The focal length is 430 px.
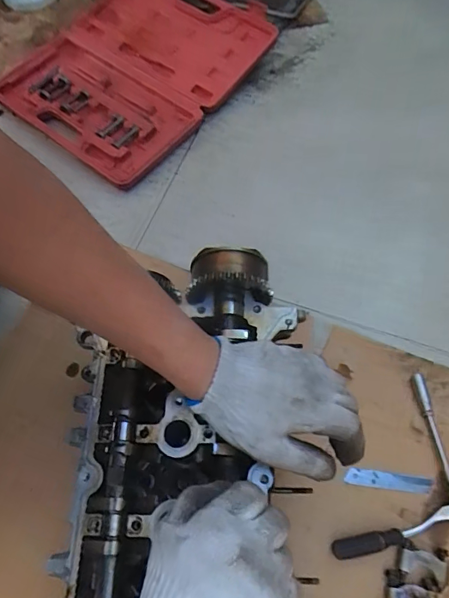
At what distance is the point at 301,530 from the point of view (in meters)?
0.463

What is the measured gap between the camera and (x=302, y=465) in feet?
1.152

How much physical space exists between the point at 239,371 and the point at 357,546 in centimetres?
24.8

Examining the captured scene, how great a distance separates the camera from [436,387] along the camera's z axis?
1.759 feet

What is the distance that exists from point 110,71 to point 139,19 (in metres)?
0.121

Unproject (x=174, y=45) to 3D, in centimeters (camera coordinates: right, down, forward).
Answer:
(-8.6, -43.4, 75.1)

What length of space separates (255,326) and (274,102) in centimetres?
48.3

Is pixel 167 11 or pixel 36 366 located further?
pixel 167 11

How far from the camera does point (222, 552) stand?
0.880 ft

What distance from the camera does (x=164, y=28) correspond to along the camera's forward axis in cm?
75.4

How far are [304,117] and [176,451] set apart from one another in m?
0.577

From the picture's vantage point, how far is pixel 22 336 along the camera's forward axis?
565 mm

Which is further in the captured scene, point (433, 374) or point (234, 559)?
point (433, 374)

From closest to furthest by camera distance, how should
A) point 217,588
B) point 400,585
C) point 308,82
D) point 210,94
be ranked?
1. point 217,588
2. point 400,585
3. point 210,94
4. point 308,82

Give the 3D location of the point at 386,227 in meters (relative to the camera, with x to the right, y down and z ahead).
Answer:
(0.248, -0.110, 0.671)

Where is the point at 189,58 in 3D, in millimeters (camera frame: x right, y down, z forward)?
(-60, -408, 746)

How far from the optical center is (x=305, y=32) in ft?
2.791

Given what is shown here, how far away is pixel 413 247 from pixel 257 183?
25.1 cm

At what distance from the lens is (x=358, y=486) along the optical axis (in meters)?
0.483

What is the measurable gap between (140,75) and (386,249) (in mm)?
496

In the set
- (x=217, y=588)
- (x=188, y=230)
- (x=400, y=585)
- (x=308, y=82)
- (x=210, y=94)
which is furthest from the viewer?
(x=308, y=82)

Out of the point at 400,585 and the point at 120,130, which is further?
the point at 120,130

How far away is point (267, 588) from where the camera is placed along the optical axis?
26.2 centimetres
